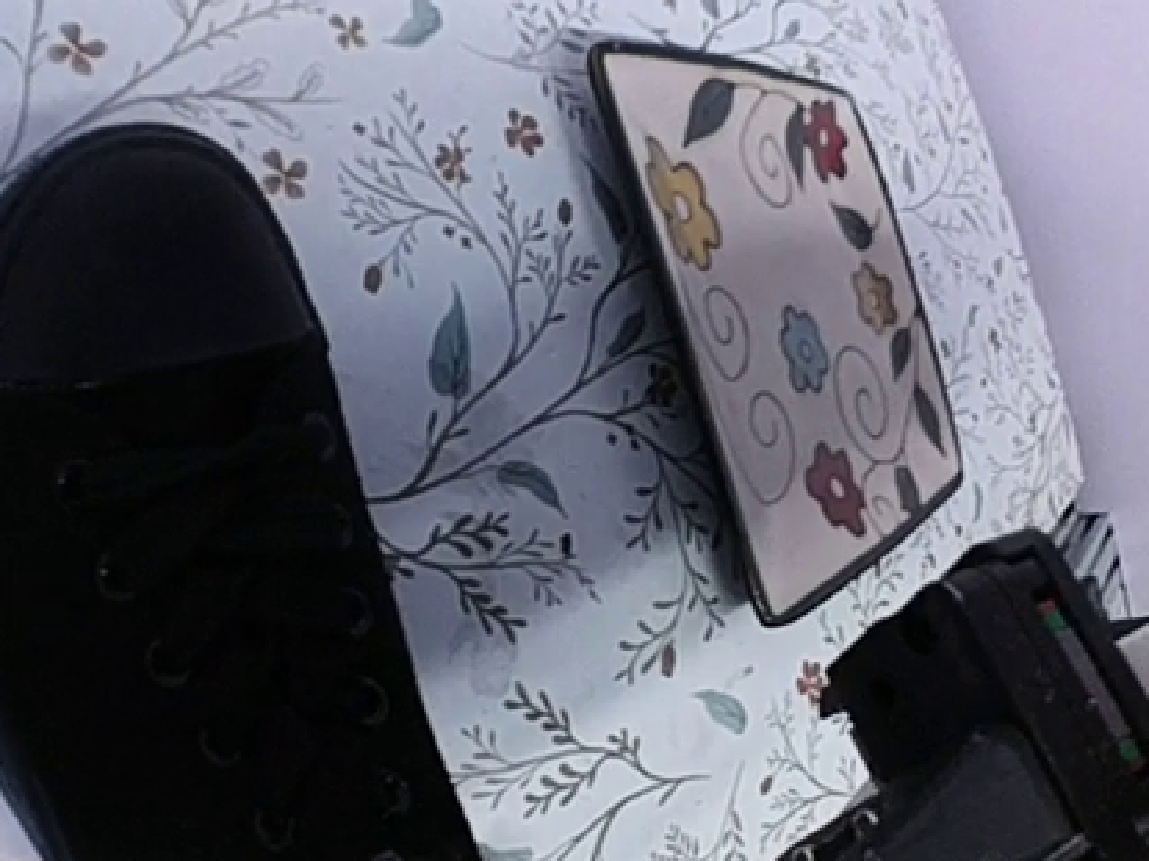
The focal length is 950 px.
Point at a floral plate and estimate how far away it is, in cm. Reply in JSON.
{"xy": [751, 164], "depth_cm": 37.8}
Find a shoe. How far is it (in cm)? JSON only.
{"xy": [150, 552], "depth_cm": 14.0}
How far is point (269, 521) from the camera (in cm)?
15.2
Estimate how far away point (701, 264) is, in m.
0.333
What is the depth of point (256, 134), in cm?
21.7
